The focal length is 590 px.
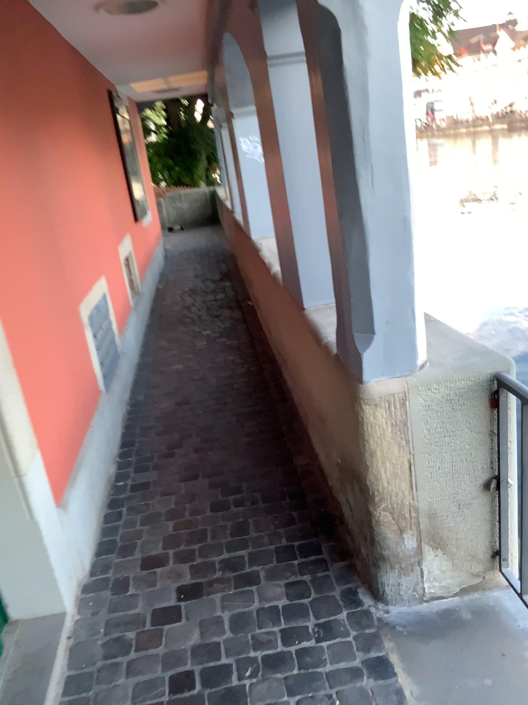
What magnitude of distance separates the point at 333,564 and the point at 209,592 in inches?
17.0

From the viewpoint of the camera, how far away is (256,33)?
83.8 inches

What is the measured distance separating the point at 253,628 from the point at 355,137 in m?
1.43

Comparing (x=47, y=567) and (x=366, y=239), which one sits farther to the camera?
(x=47, y=567)

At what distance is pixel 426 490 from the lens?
172 centimetres

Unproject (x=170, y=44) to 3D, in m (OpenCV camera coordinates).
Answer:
(-0.69, -2.23, 4.36)

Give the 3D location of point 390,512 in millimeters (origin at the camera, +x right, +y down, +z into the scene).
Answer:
(375, 491, 1722)

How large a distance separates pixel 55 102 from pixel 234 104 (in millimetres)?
1352

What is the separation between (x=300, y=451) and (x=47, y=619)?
125 centimetres

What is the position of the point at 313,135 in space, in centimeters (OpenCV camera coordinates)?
(13, -55, 155)

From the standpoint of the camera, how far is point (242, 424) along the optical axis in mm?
3111

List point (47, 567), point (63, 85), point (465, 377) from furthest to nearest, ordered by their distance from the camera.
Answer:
point (63, 85) → point (47, 567) → point (465, 377)

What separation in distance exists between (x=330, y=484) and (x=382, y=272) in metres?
0.83

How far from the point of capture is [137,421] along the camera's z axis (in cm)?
326

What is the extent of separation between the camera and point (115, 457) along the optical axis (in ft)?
9.45

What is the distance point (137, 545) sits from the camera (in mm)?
2250

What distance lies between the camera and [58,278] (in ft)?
8.59

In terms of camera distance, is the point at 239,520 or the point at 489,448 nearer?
the point at 489,448

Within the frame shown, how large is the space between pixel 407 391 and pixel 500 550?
64cm

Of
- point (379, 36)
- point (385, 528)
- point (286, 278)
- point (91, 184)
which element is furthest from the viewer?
point (91, 184)

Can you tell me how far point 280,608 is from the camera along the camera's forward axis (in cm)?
185

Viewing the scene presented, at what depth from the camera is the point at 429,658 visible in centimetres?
164

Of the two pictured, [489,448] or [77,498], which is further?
[77,498]
